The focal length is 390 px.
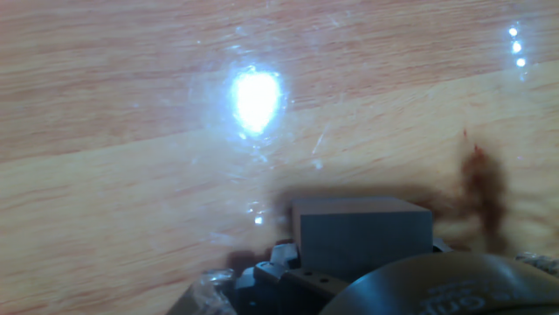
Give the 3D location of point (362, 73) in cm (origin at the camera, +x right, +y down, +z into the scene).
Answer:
(4.5, -5.0, 23.1)

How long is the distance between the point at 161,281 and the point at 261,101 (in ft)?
0.389

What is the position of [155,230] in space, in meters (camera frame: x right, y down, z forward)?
(-0.074, 0.040, 0.228)

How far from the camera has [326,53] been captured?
0.754 ft

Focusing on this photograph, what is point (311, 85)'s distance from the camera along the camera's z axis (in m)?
0.230

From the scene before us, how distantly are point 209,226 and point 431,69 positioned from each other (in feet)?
0.521

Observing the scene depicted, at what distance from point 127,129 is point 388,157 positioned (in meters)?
0.151

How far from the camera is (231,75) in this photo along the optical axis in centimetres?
22.8

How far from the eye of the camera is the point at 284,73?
22.9 cm

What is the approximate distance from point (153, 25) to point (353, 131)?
12.9 cm

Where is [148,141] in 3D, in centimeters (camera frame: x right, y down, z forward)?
(-7.8, -1.1, 22.7)

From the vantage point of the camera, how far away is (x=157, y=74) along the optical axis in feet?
0.741

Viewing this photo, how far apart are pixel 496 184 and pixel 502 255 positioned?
1.71 inches

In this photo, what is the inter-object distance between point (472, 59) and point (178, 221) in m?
0.196

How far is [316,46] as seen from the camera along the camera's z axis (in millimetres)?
229

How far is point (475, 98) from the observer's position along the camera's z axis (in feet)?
0.771

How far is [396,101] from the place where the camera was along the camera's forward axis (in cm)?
23.3

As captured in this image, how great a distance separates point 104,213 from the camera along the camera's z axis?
22.6 cm
